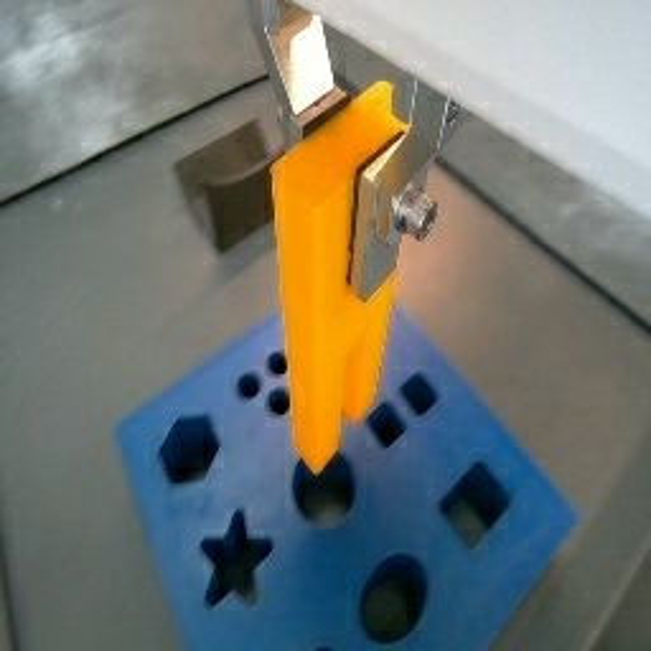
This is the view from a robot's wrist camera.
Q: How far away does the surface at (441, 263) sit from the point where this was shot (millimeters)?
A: Looks like 429 millimeters.
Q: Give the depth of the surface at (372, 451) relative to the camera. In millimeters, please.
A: It's about 275 millimeters away.
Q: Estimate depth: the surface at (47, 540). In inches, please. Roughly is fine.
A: Approximately 12 inches.
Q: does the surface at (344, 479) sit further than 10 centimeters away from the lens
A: Yes.
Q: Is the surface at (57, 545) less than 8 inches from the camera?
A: No.
